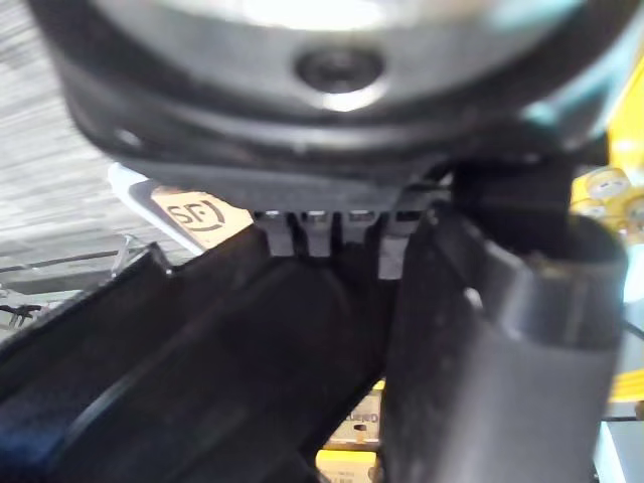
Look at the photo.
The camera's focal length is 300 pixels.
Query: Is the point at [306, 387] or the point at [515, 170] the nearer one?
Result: The point at [515, 170].
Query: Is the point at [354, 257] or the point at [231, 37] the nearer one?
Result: The point at [231, 37].
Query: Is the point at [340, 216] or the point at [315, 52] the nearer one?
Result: The point at [315, 52].
